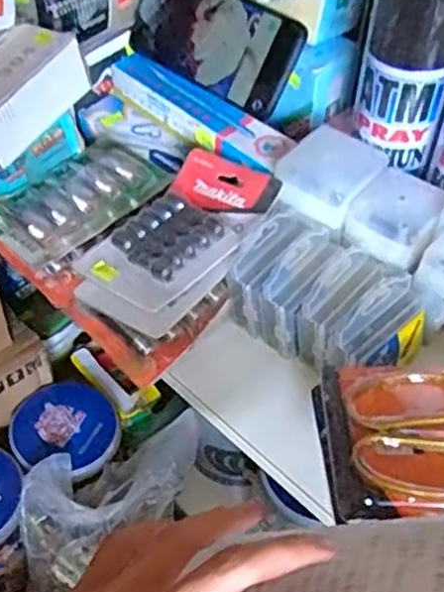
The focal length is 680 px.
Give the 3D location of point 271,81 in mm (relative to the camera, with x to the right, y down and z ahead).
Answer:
(37, -168, 564)

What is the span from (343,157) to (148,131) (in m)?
0.188

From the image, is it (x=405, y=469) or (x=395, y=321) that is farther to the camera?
(x=395, y=321)

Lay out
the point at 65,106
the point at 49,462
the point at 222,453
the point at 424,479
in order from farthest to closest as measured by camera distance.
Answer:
the point at 222,453
the point at 49,462
the point at 65,106
the point at 424,479

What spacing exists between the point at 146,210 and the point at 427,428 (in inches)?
9.99

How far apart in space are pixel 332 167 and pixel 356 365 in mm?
153

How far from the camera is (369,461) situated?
15.41 inches

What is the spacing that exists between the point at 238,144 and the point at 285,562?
0.354m

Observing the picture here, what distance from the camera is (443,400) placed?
419mm

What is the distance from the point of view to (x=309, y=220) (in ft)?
1.661

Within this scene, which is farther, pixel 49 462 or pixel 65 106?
pixel 49 462

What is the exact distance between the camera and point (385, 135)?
51.3 cm

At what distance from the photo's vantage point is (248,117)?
567 millimetres

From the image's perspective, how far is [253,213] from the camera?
508 mm

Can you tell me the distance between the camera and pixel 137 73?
24.18 inches

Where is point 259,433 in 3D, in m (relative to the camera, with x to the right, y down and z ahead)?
(0.026, 0.098, 0.480)

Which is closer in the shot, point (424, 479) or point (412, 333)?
point (424, 479)

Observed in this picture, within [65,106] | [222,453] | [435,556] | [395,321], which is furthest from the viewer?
[222,453]

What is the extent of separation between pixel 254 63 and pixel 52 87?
163mm

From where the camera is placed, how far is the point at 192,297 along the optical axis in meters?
0.477

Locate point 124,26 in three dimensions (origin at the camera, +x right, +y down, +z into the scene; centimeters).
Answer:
(-9.0, -24.1, 63.0)

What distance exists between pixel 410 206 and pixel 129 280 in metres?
0.198

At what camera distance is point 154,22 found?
2.173 feet
